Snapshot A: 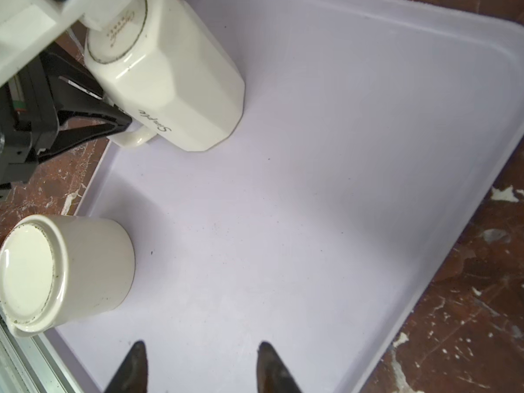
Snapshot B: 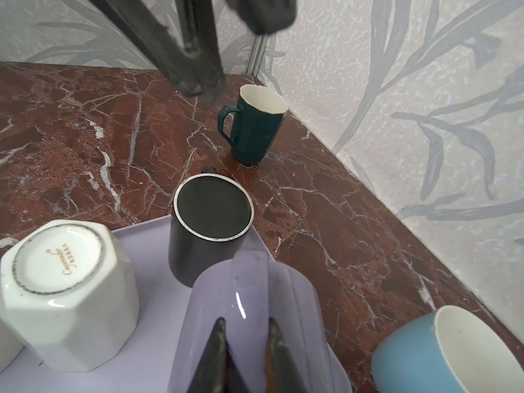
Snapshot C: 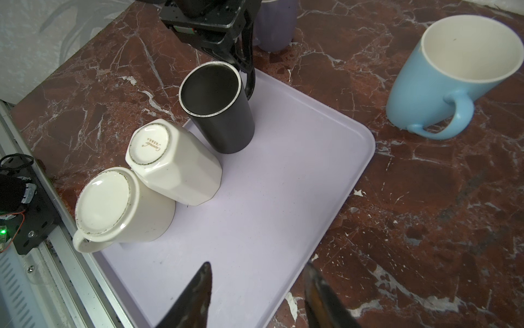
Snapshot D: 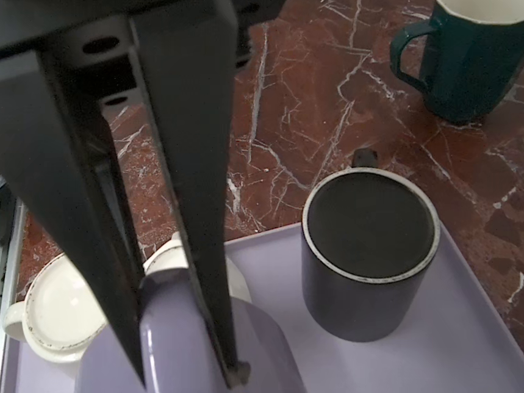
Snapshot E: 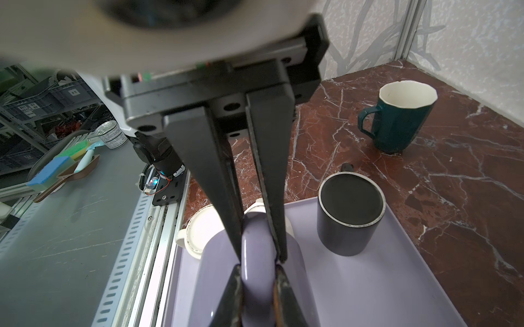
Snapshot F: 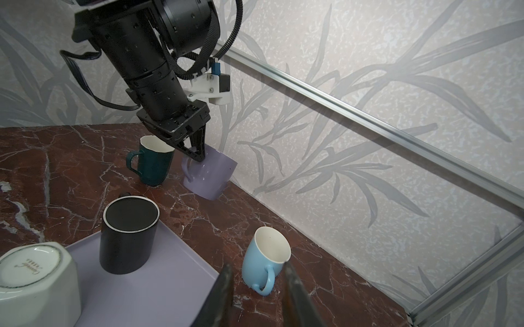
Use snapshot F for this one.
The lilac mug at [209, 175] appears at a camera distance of 33.2 centimeters.
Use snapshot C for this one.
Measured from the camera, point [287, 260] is 23.5 centimeters away.
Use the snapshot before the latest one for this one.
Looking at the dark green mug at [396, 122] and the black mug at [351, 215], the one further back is the dark green mug.
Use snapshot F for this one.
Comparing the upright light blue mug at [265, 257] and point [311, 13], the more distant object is point [311, 13].
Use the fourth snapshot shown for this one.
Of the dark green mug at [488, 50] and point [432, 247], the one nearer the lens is point [432, 247].
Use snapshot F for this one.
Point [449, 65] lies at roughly 43.2 centimeters from the camera.
